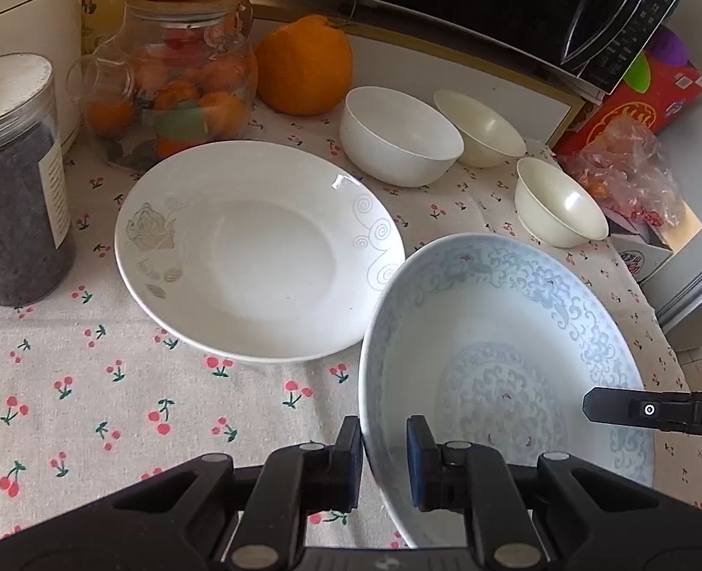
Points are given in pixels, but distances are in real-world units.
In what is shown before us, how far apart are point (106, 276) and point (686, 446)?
0.487 metres

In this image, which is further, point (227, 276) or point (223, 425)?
point (227, 276)

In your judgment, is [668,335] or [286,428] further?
[668,335]

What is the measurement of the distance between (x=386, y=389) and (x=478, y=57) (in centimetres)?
49.6

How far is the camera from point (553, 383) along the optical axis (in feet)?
0.699

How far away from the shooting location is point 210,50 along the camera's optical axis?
0.275m

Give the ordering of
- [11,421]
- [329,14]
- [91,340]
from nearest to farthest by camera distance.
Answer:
[11,421]
[91,340]
[329,14]

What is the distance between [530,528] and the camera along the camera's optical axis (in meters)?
0.061

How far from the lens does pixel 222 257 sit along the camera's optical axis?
0.270 m

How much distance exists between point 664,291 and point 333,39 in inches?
34.28

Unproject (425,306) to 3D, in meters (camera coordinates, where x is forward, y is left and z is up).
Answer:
(0.198, -0.033, -0.009)

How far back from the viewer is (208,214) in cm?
28.5

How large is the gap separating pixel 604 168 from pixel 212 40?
2.348ft

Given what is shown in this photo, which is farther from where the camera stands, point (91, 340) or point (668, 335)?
point (668, 335)

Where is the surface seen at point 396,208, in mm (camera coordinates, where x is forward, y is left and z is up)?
(369, -38, 65)

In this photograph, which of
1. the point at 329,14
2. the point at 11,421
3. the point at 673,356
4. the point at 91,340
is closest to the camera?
the point at 11,421

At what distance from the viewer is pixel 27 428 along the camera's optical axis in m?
0.171

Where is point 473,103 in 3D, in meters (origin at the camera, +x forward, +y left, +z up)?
(0.486, -0.142, 0.220)

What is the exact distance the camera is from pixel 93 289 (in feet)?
0.758

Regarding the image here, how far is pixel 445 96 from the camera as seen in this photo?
0.466 meters

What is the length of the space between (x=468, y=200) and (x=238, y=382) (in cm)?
28.5

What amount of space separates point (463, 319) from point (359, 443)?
104 millimetres

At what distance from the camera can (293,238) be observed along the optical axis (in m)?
0.296
